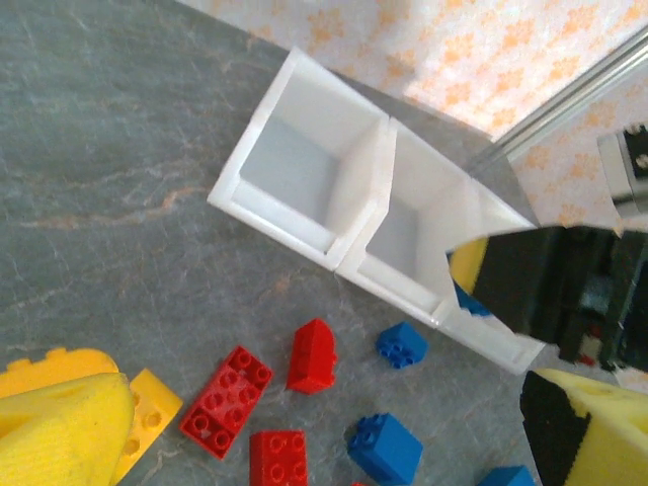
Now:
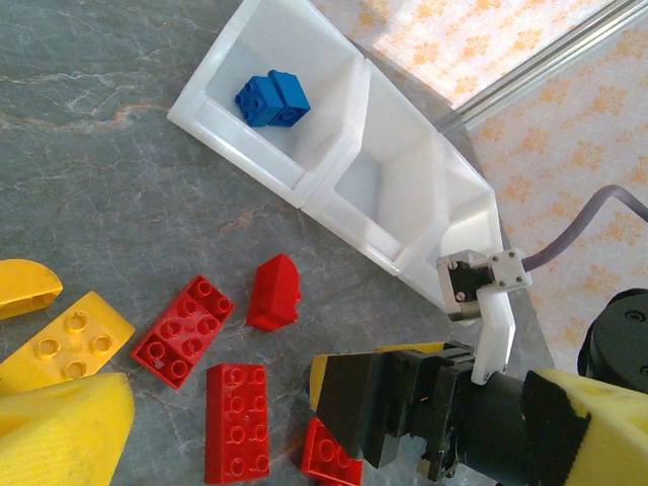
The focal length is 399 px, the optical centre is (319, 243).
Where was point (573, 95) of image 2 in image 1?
[621, 117]
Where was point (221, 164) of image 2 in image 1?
[258, 234]
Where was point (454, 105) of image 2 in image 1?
[493, 138]
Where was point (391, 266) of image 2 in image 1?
[429, 319]
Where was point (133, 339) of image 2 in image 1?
[181, 412]
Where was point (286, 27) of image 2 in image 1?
[313, 99]
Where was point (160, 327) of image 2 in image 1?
[205, 399]
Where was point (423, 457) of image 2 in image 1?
moved
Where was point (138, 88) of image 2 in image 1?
[182, 174]
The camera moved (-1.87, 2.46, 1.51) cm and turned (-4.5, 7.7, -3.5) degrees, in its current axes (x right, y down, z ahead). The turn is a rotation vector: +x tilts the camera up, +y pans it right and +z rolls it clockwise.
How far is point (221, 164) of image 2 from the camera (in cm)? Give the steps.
Match in image 1: (258, 234)
Lens distortion: small
Without the rotation = (258, 234) rotated by (4.5, -7.7, 3.5) degrees = (203, 196)
Parallax in y = 196 − 164 = 32 px
Pixels from centre = 196 − 243 = -47 px
Depth = (focal length × move down − pixels from centre × move ahead) ÷ parallax = (399 × 2.46 − (-47) × 1.51) ÷ 32 = (981.54 − (-70.97)) ÷ 32 = 1052.51 ÷ 32 = 32.9 cm
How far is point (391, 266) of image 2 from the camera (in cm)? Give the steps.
Match in image 1: (429, 319)
Lens distortion: small
Without the rotation = (429, 319) rotated by (4.5, -7.7, 3.5) degrees = (368, 290)
Parallax in y = 290 − 266 = 24 px
Pixels from centre = 290 − 243 = 47 px
Depth = (focal length × move down − pixels from centre × move ahead) ÷ parallax = (399 × 2.46 − 47 × 1.51) ÷ 24 = (981.54 − 70.97) ÷ 24 = 910.57 ÷ 24 = 37.9 cm
